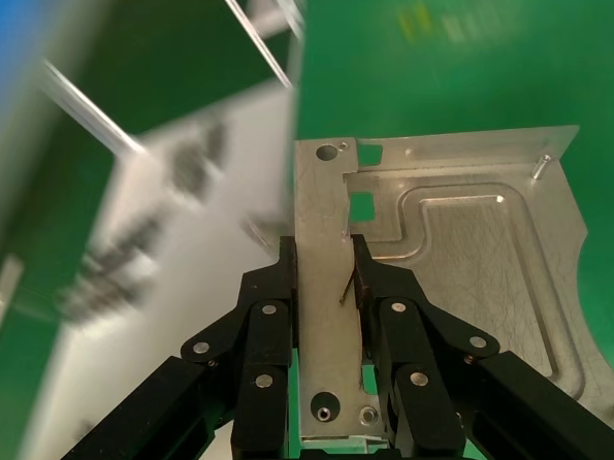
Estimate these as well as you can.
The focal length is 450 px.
Q1. How far does the camera sit from pixel (331, 305)?
A1. 0.150 metres

Q2. Can you estimate how far pixel (439, 58) is from pixel (463, 142)?
A2. 0.317 metres

Q3. Find the depth of pixel (429, 80).
A3. 0.459 metres

Q4. Can you tell how far pixel (463, 142) is from the camera?
A4. 0.194 metres

Q5. Which has the larger depth value, pixel (328, 208) or pixel (465, 111)?
A5. Pixel (465, 111)

Q6. How much distance separates the camera from pixel (439, 58)?
A6. 0.469 metres

Q7. Estimate depth: pixel (537, 17).
A7. 0.442 metres

